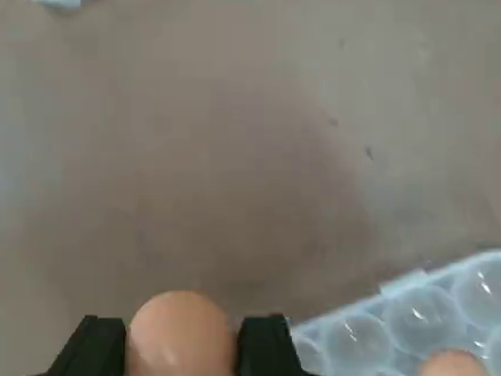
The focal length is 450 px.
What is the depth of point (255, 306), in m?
0.349
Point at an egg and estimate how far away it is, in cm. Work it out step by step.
Location: (182, 338)
Opposite edges: (126, 360), (234, 360)
Size in pixels = 234 − 126 = 108 px
Real size ≈ 3.0 cm
Distance = focal length × real size ÷ size in pixels = 450 × 3.0 ÷ 108 = 12.5 cm
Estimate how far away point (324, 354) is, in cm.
31.8
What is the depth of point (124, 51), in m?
0.347
